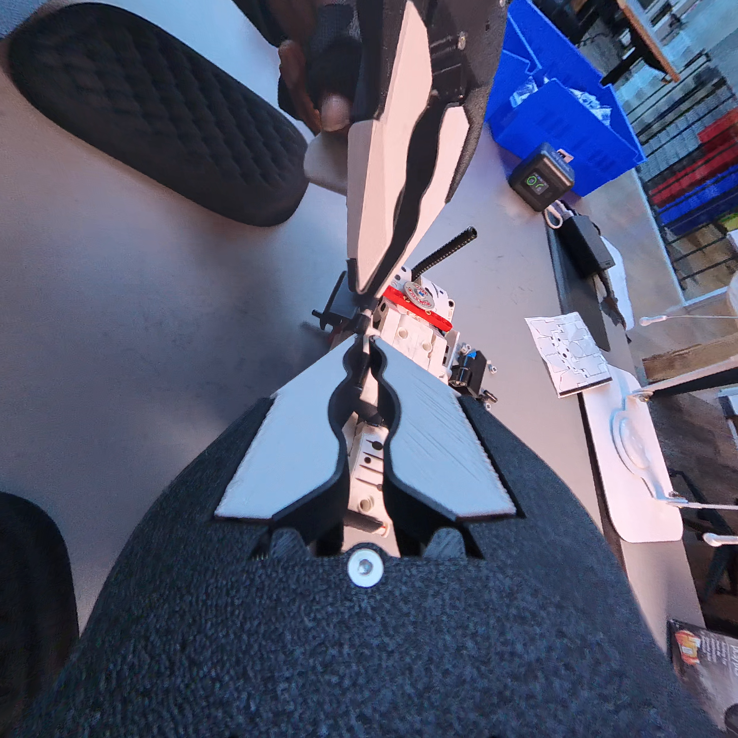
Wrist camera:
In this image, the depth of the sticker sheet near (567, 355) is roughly 40.4 cm.
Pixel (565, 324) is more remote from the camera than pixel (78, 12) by 22.0 cm.
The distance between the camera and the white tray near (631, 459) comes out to 38.8 cm.
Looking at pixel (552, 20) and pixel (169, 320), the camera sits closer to pixel (169, 320).
